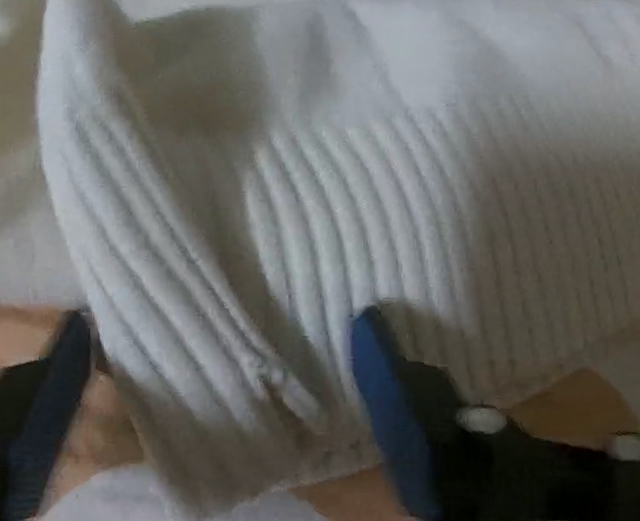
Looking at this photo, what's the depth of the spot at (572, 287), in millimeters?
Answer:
148 millimeters.
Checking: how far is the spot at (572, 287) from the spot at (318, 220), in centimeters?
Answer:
8.4 centimeters.
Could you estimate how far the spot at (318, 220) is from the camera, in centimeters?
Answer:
12.1 centimeters.
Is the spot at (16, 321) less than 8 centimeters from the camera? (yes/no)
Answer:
No.
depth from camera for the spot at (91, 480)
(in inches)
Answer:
4.5 inches.
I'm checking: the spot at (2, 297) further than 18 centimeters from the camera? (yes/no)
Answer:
No.
